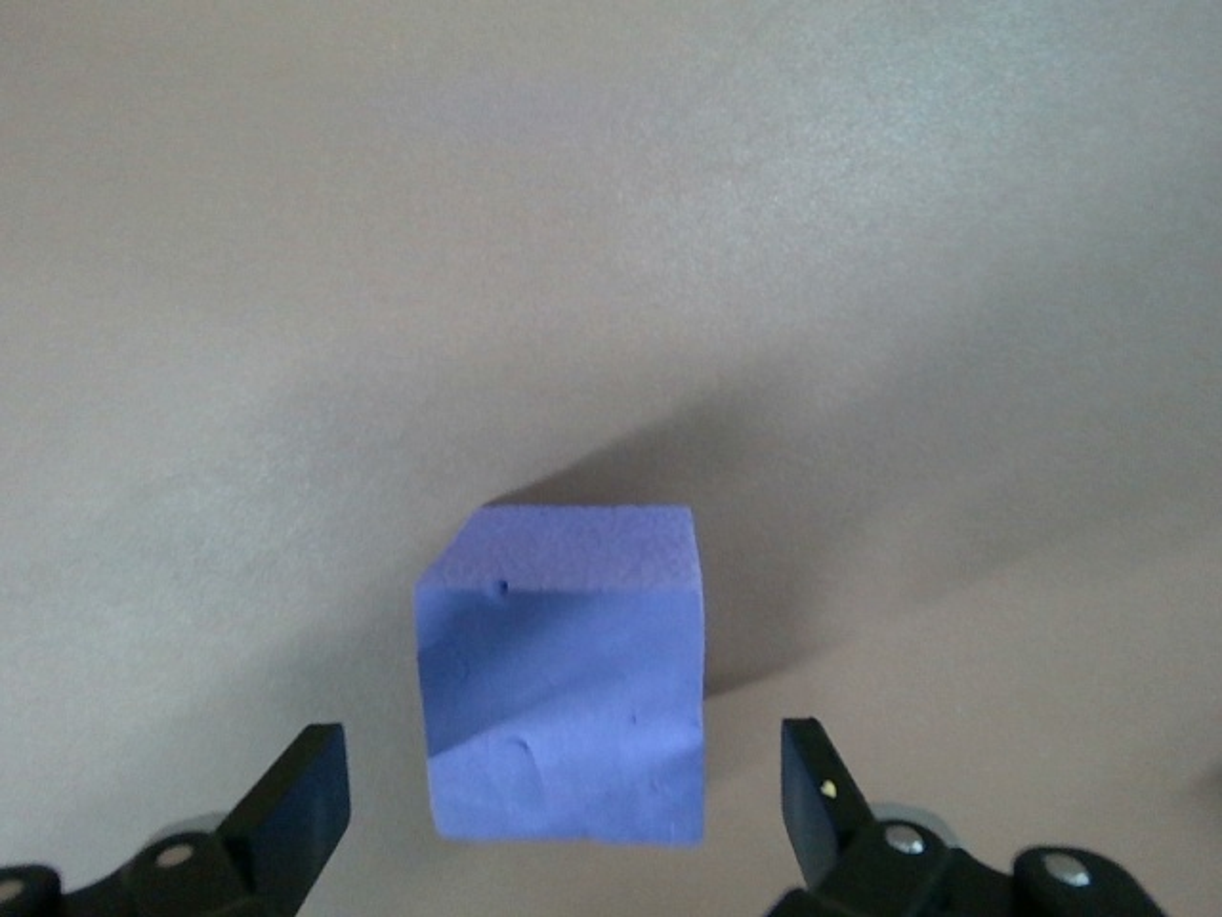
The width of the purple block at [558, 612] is 6 cm.
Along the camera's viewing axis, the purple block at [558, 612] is 15 cm out.
